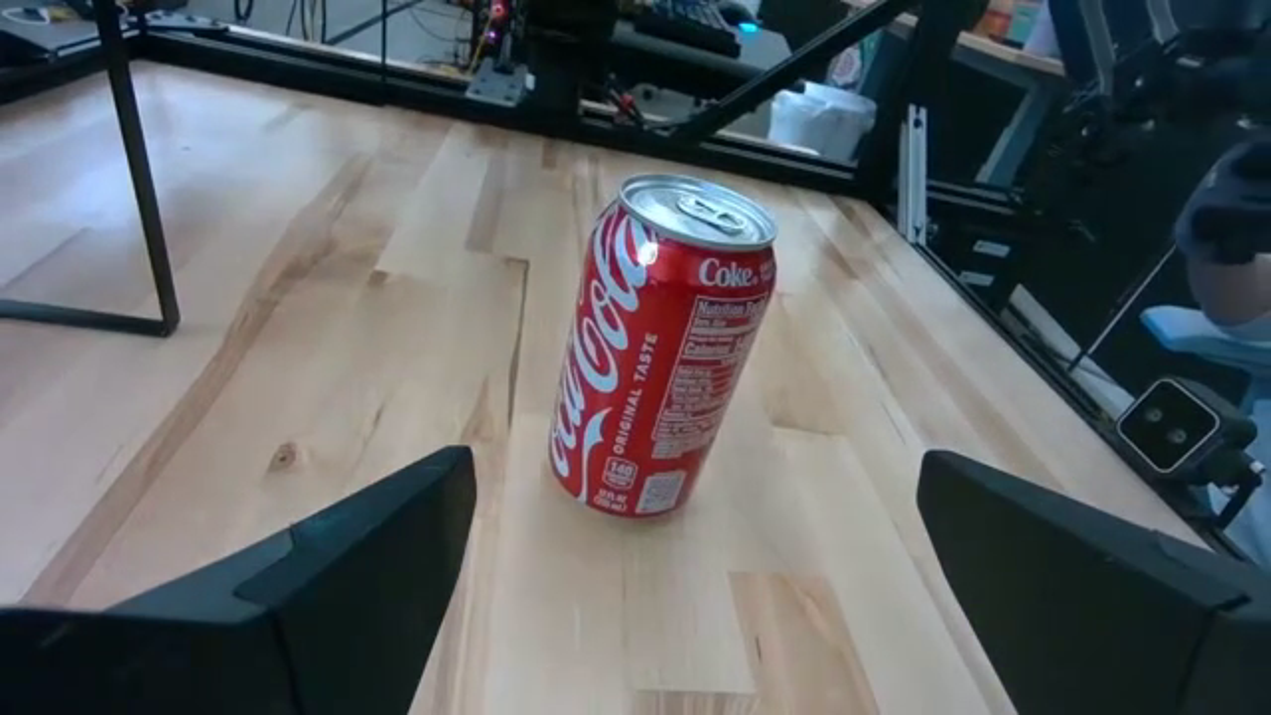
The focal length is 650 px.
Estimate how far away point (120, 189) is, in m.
0.384
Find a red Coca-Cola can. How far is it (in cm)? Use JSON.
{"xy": [682, 265], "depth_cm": 19.8}
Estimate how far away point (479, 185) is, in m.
0.509
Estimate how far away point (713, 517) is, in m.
0.279
